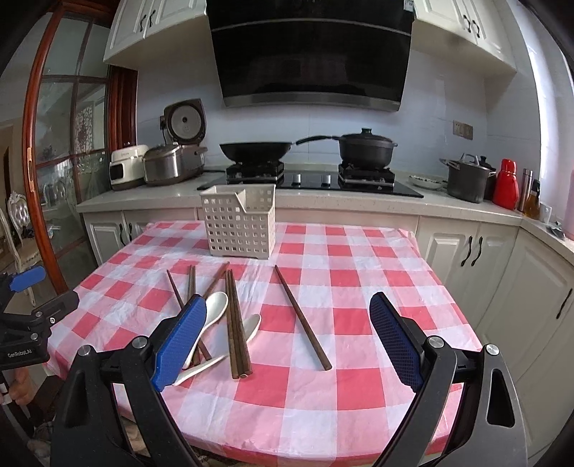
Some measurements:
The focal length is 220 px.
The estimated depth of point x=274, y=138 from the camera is 43.9 inches.
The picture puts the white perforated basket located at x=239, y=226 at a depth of 17.8 inches.
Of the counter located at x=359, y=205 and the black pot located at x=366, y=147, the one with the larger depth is the black pot.
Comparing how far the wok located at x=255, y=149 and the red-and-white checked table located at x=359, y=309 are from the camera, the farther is the wok.
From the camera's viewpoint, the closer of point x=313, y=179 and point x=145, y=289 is point x=145, y=289.
